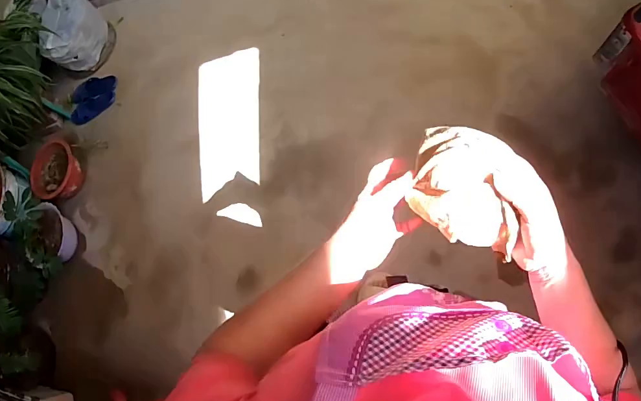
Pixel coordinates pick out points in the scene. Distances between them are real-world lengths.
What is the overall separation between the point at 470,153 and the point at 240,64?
1314mm

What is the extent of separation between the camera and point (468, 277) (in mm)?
1125

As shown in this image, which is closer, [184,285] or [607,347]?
[607,347]

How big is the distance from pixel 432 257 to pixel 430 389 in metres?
1.047

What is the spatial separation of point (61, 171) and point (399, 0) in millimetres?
1647

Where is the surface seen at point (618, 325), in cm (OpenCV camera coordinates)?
(112.3, 52.2, 117.2)

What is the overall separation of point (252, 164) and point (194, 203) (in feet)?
0.845

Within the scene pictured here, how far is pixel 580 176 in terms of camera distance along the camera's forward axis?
1.265 metres

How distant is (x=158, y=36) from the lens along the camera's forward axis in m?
1.641

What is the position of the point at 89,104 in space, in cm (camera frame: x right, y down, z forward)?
(-104.3, -39.5, 152.5)

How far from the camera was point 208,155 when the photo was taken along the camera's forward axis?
4.726 feet

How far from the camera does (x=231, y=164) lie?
4.682 feet

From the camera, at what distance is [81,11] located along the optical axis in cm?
139.5

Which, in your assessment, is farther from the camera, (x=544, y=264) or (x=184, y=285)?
(x=184, y=285)

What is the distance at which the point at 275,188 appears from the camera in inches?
55.12

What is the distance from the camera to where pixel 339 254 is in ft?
1.349

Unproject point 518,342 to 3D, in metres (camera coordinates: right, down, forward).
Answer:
(0.143, 0.109, 0.257)

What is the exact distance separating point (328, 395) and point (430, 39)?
1595 mm

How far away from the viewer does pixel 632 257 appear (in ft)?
3.639

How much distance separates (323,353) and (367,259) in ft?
0.542
